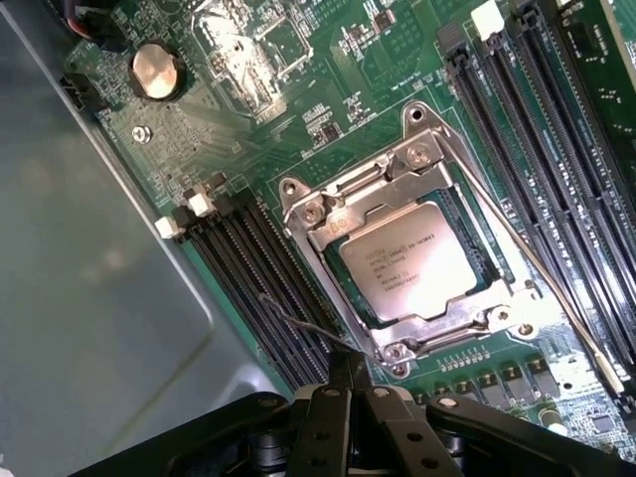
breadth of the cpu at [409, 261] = 43 mm
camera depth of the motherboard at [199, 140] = 164 mm
